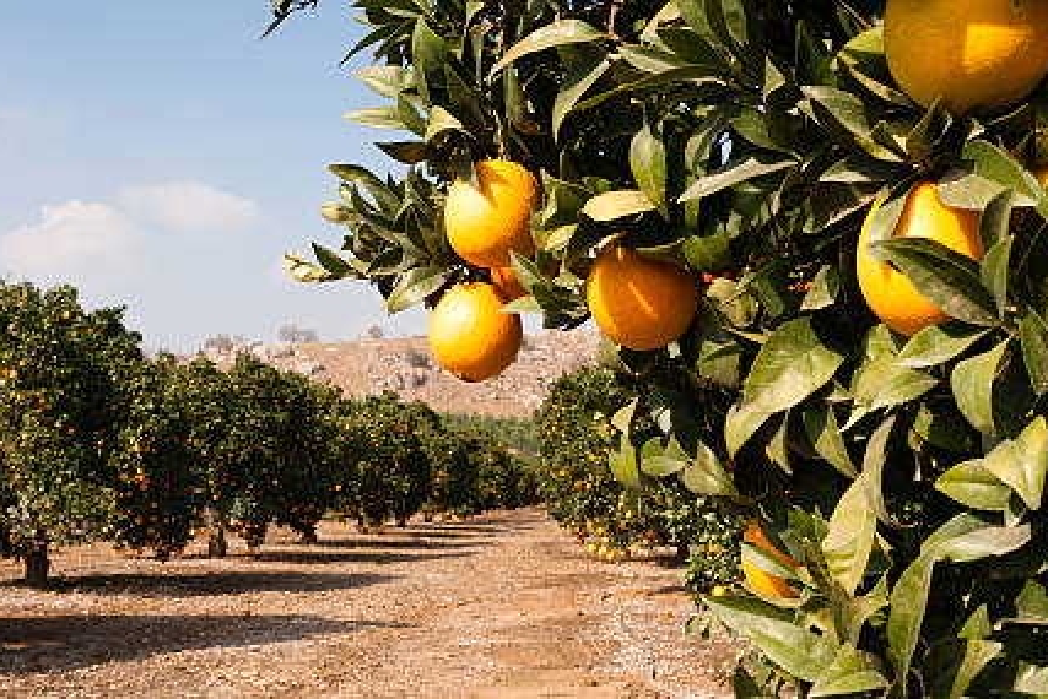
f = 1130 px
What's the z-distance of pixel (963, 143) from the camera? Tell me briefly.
0.554 meters.

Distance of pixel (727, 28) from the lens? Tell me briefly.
Approximately 0.570 meters.

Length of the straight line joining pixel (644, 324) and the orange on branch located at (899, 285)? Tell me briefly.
Best guess: 0.130 meters.

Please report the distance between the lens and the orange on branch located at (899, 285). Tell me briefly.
Close to 0.555 meters.

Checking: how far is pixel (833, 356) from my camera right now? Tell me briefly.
The depth is 0.578 meters.

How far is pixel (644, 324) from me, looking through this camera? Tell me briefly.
Pixel (644, 324) sits about 0.594 meters away.

